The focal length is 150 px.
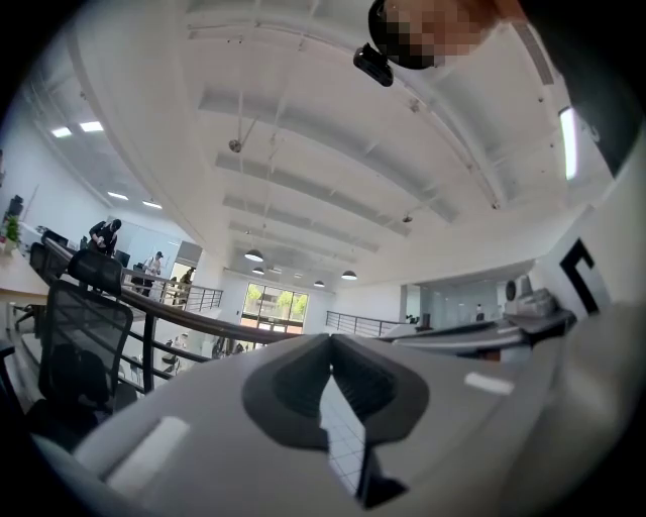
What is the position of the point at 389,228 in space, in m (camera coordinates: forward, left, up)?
(4.233, -1.837, 0.874)

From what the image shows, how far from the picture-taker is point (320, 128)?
1.961m

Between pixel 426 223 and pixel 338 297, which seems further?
pixel 338 297

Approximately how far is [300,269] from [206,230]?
4.215m

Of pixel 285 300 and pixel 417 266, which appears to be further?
pixel 285 300

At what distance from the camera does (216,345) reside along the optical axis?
4982mm

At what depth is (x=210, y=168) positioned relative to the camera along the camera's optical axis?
8.697 feet

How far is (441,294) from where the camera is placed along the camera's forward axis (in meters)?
4.908

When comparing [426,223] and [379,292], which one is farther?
[379,292]

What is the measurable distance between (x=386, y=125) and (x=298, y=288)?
6.472 m

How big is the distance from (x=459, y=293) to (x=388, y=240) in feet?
10.851

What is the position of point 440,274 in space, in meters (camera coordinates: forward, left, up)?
(3.642, -3.173, -0.439)

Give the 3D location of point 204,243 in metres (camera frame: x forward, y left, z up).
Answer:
(3.747, 3.583, 0.428)

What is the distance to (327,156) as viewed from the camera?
251.5 centimetres

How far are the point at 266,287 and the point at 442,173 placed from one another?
7154 mm

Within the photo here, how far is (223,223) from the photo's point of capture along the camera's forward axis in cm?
452.0

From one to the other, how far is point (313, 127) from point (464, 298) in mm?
6529

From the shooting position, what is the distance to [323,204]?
3901 mm

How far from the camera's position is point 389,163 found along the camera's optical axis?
237.3 centimetres

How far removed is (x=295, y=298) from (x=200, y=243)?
4.494 metres

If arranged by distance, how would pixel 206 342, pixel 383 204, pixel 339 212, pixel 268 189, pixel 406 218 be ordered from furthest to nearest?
1. pixel 206 342
2. pixel 339 212
3. pixel 383 204
4. pixel 268 189
5. pixel 406 218

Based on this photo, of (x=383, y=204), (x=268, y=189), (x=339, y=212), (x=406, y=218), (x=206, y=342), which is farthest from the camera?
(x=206, y=342)

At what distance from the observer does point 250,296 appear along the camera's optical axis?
6.303 metres
